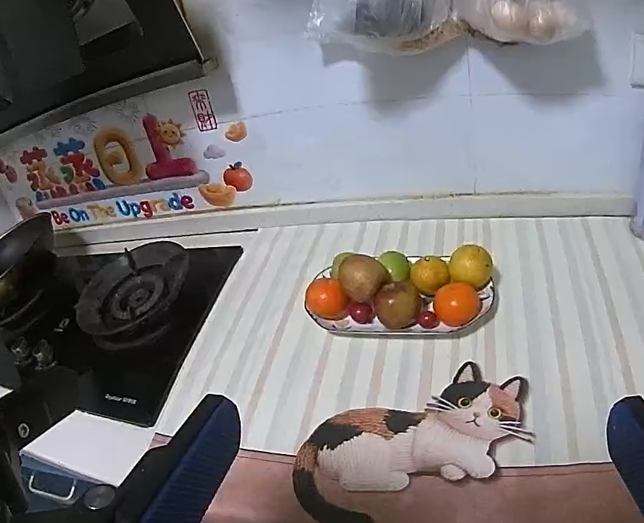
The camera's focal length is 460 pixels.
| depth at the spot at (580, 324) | 553 millimeters |
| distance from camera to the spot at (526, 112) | 654 millimeters |
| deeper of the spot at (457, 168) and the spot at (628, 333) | the spot at (457, 168) |
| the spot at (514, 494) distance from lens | 407 millimeters |
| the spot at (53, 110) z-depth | 759 millimeters |
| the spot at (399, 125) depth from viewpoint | 732 millimeters |
